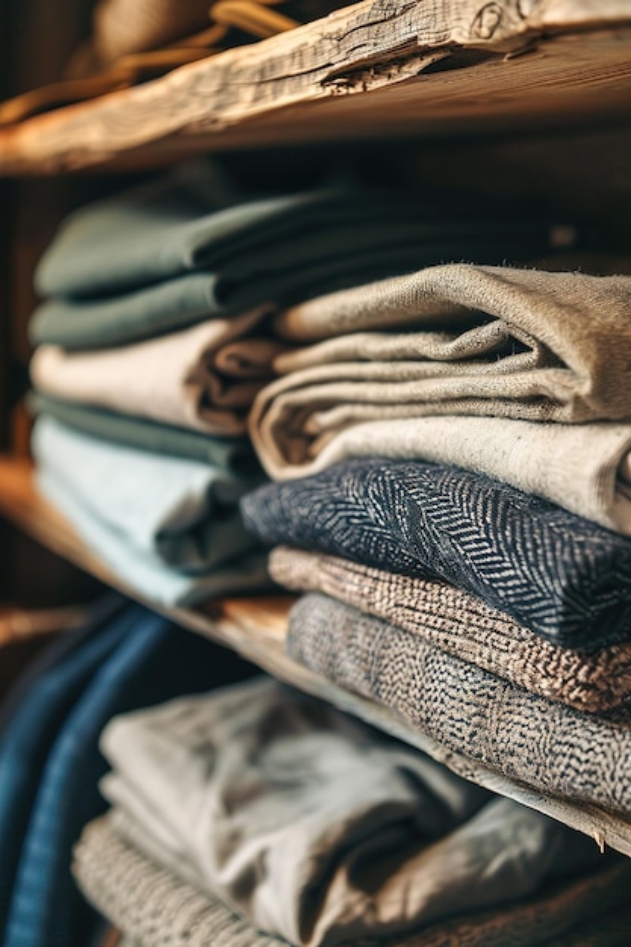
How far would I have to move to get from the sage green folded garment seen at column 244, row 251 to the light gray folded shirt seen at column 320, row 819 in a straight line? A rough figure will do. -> They're about 0.36 metres apart.
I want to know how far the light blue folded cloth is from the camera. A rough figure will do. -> 1.25 metres.
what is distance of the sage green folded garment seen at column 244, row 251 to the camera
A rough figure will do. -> The sage green folded garment seen at column 244, row 251 sits about 1.19 metres away.
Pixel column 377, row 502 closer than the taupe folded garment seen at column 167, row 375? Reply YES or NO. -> YES
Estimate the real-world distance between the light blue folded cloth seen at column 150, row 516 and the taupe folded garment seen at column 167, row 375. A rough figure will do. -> Estimated: 0.10 metres.
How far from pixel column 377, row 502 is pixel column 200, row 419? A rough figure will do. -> The distance is about 0.24 metres.
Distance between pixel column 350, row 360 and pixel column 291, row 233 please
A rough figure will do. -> The distance is about 0.12 metres.
